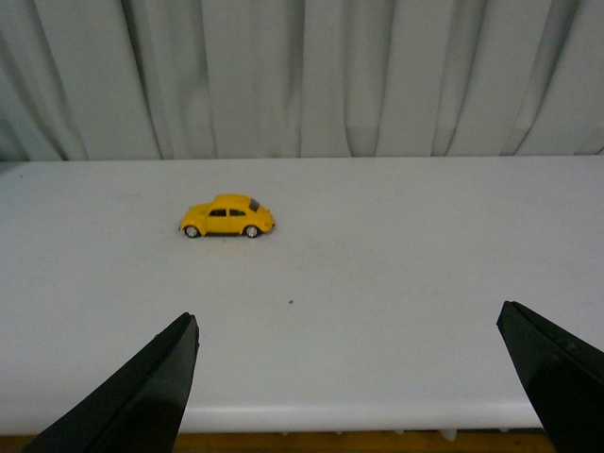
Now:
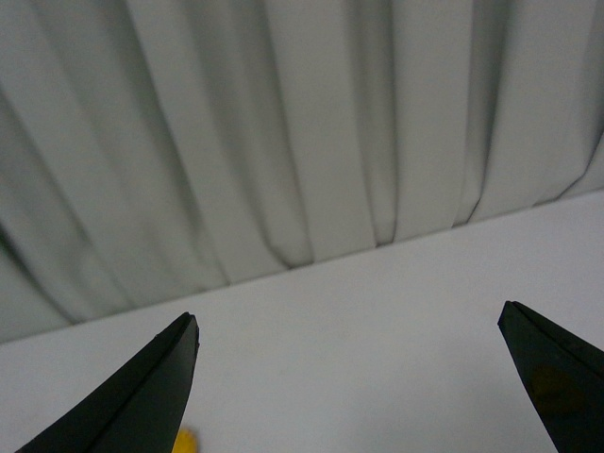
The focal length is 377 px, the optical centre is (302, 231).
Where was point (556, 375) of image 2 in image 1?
on the gripper
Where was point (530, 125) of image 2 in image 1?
out of view
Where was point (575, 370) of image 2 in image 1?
on the gripper
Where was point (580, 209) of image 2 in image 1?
out of view
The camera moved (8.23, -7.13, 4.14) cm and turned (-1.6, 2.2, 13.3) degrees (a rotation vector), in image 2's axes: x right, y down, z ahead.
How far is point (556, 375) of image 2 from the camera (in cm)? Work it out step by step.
Same point in image 1: it moves with the camera, so can't triangulate
Estimated depth ≈ 8.1 cm
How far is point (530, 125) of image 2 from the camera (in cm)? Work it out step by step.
Same point in image 1: out of view, so can't triangulate
Estimated depth ≈ 46.1 cm
